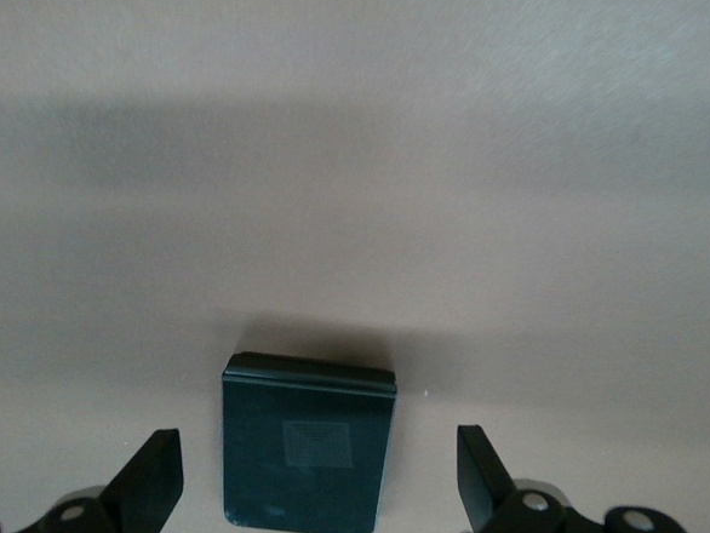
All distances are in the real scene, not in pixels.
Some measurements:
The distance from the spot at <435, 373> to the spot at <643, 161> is 113 millimetres.
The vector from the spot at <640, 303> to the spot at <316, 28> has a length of 160 millimetres.
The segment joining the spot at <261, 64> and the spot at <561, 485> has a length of 221 millimetres.
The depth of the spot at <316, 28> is 156 millimetres.
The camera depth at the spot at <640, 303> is 185 millimetres.
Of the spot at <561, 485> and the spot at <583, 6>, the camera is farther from the spot at <561, 485>.
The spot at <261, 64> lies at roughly 160 millimetres from the camera.
